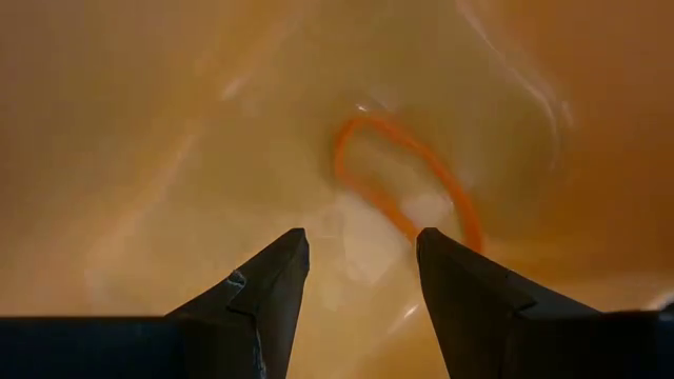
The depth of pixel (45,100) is 4.4 inches.
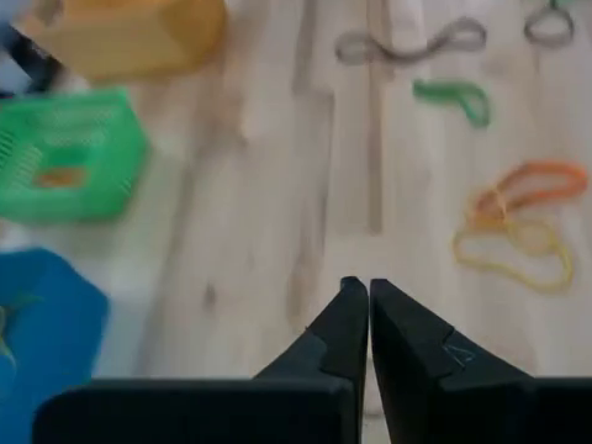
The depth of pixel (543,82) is 12.1 inches.
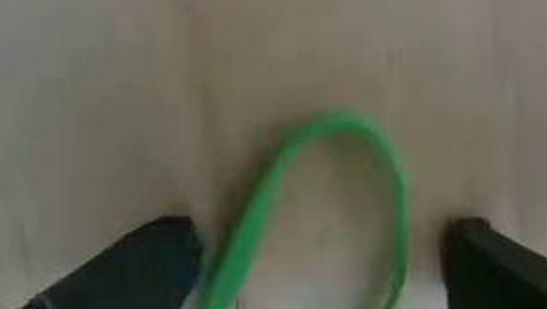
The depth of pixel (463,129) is 3.8 inches.
